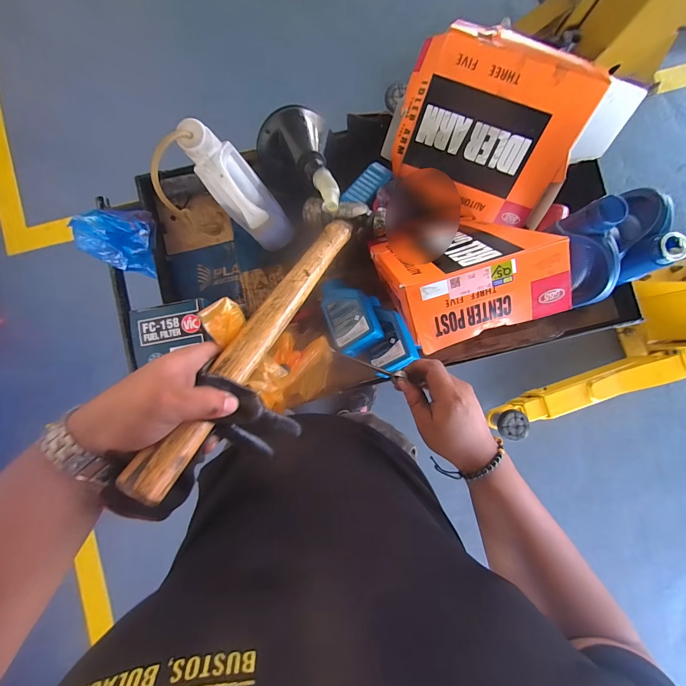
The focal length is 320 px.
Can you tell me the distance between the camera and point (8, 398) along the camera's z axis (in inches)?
56.77

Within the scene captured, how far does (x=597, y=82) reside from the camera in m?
0.434

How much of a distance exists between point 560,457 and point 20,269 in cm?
248.8

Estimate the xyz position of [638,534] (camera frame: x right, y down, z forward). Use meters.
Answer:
(1.300, 0.843, 1.428)

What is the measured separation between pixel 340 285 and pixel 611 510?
1.708 m

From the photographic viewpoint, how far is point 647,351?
4.392 ft

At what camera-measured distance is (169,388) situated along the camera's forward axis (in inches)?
9.27

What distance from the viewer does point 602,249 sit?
0.419m

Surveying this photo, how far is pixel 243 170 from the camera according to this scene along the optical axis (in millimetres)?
454

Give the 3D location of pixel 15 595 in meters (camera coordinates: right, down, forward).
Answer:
(-0.237, 0.183, 0.235)

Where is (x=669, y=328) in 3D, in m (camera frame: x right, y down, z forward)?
(1.303, -0.060, 1.294)

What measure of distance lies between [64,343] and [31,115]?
1.016 metres

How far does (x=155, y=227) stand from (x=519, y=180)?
0.613 meters

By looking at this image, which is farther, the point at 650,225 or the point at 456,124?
the point at 456,124

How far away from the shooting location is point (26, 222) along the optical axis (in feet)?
4.660

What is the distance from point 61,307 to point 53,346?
186 millimetres

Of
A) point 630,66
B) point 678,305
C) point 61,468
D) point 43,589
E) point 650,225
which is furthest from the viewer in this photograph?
point 630,66

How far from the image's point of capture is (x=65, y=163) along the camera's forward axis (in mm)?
1500

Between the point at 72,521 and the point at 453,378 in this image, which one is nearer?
the point at 72,521

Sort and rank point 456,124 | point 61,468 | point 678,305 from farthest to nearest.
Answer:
point 678,305, point 456,124, point 61,468

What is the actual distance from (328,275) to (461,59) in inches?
14.38

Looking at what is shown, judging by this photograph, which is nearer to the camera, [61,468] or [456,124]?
[61,468]

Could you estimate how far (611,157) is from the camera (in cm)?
147.1
